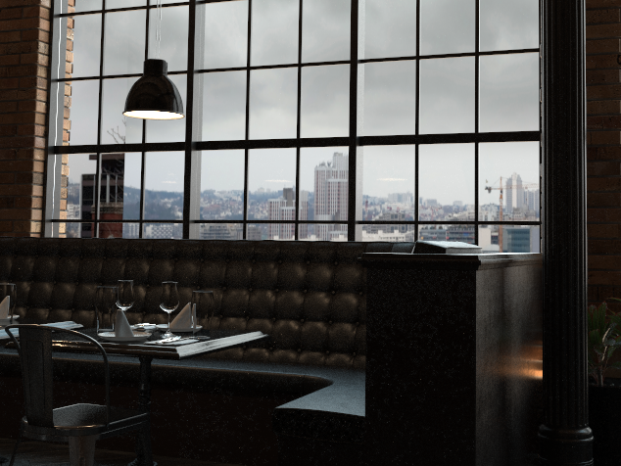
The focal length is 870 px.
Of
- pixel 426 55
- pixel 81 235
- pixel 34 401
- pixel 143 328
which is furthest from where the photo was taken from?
pixel 81 235

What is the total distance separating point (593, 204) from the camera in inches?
195

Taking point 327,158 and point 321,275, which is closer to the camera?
point 321,275

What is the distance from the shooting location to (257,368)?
478cm

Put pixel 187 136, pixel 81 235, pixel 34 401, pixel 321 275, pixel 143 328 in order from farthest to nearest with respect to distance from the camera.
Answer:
pixel 81 235 > pixel 187 136 > pixel 321 275 > pixel 143 328 > pixel 34 401

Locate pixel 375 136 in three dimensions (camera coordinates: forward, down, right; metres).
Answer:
(5.66, -0.63, 0.43)

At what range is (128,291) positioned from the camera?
4.14 m

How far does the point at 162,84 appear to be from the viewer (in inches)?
158

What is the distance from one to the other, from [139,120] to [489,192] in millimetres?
2627

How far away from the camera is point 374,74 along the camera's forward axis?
569 cm

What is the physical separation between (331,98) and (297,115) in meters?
0.27

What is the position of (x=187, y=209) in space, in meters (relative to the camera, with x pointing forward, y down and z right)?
(6.11, -0.16, -0.86)

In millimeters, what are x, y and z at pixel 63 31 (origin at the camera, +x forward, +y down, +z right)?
(6654, -1546, -1897)

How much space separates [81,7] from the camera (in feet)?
21.6

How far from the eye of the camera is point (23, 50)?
6537 mm

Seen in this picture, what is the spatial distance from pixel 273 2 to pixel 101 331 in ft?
9.27

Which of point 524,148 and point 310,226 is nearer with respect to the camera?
point 524,148

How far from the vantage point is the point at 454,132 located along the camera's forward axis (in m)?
5.48

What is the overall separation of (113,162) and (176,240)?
1.18 metres

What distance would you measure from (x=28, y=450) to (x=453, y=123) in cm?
318

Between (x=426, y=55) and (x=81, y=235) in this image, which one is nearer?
(x=426, y=55)

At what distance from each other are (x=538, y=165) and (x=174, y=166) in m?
2.57

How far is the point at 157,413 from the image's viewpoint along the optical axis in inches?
195
